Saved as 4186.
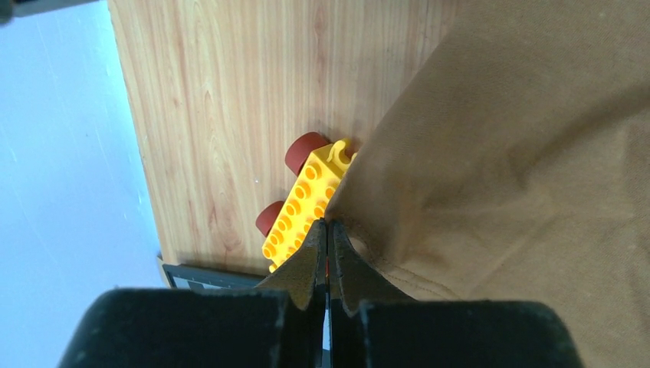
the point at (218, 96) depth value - 10.0 inches
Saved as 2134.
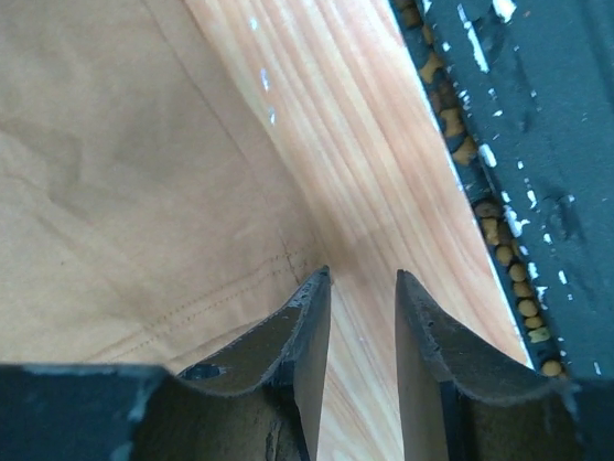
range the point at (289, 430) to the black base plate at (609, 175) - 4.9 inches
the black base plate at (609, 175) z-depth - 5.3 inches
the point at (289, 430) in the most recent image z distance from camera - 2.6 inches
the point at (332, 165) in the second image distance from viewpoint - 6.1 inches
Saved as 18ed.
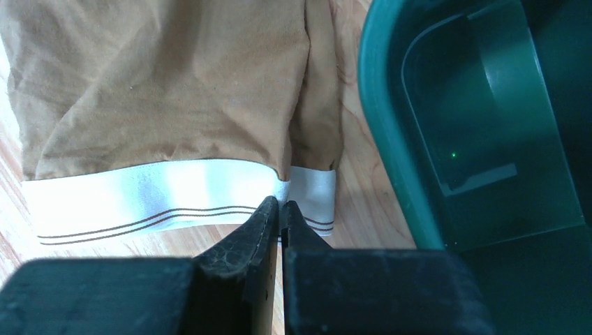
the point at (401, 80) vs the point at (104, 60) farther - the point at (104, 60)
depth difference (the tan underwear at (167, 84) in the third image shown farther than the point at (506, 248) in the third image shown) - 0.9 inches
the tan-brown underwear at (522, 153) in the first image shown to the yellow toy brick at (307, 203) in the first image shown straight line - 4.3 inches
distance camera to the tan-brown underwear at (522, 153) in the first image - 5.6 inches
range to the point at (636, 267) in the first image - 5.2 inches
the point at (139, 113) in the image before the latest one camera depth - 6.4 inches
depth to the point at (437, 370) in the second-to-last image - 2.9 inches
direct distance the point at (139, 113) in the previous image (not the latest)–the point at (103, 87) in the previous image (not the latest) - 0.6 inches
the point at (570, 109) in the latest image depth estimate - 4.7 inches
